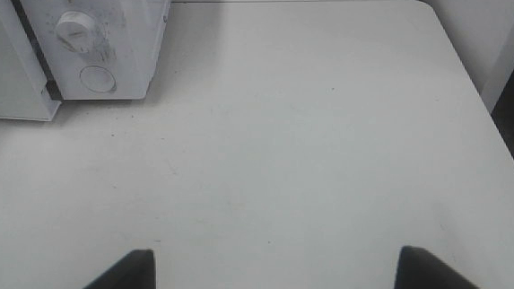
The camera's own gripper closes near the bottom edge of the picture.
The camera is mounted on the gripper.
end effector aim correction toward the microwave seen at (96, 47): 0.18 m left / 0.02 m up
